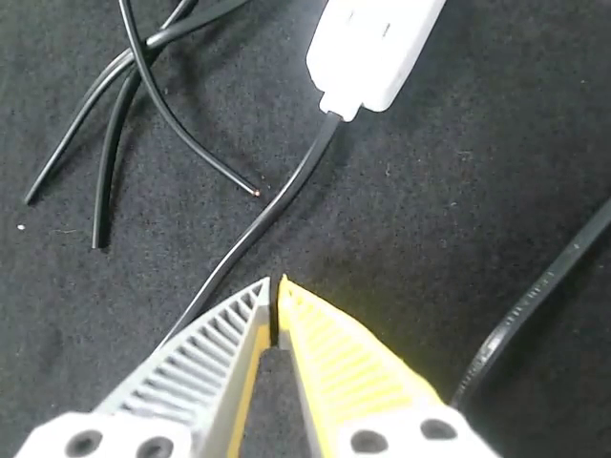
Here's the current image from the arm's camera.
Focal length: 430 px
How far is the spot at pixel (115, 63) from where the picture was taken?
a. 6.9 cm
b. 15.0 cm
b
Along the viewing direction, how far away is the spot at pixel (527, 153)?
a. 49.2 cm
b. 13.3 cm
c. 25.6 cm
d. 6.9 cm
b
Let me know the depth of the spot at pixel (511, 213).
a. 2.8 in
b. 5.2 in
b
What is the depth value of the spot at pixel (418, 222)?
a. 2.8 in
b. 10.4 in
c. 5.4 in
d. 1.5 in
c
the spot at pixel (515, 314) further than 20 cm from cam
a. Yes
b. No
b
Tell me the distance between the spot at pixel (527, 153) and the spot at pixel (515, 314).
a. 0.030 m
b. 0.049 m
b
